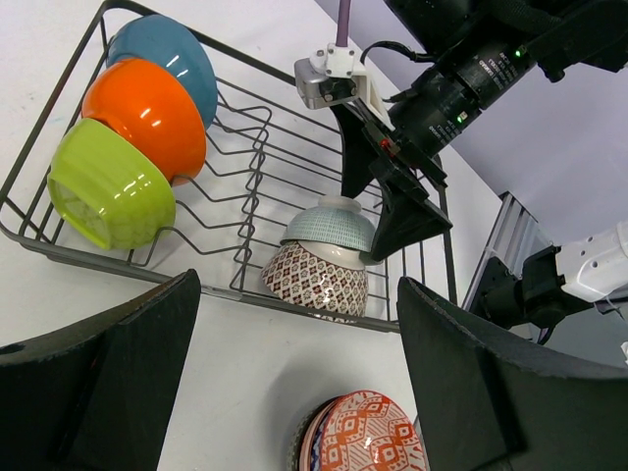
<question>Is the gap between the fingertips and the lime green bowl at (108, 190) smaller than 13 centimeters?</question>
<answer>Nope</answer>
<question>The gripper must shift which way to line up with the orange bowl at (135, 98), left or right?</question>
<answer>Left!</answer>
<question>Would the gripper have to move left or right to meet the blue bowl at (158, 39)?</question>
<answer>Left.</answer>
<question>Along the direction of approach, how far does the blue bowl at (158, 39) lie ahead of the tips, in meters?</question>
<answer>The blue bowl at (158, 39): 0.257 meters.</answer>
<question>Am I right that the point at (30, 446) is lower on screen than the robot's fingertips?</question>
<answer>Yep.</answer>
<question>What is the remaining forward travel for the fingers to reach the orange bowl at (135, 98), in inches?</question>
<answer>Close to 7.5 inches.</answer>
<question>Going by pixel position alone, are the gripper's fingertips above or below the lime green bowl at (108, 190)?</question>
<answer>In the image, the gripper's fingertips are below the lime green bowl at (108, 190).</answer>
